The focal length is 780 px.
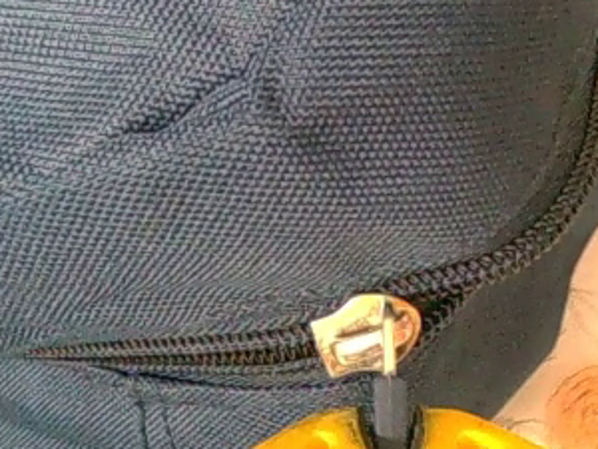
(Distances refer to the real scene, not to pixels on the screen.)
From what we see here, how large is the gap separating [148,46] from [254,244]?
0.076 feet

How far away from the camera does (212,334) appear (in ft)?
0.31

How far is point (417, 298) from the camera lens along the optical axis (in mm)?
94

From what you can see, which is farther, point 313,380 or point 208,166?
point 313,380

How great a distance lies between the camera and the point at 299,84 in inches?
2.98

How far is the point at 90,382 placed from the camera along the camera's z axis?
0.11 meters

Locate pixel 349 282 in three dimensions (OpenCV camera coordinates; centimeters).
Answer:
(0.6, 0.7, 9.0)

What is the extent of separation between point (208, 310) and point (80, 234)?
17 mm

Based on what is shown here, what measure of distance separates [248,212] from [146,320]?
0.068 feet

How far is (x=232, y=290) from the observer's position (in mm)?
89

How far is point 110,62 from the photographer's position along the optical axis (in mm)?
76

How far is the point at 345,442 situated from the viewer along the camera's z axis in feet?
0.28

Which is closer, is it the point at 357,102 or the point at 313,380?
the point at 357,102

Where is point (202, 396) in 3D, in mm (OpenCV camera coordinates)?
(-12, 22, 104)

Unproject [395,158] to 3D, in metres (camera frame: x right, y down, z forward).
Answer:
(0.010, -0.007, 0.081)

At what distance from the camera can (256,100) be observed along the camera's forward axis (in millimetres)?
76

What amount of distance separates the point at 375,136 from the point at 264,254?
0.02 metres

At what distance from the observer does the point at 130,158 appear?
7.9cm
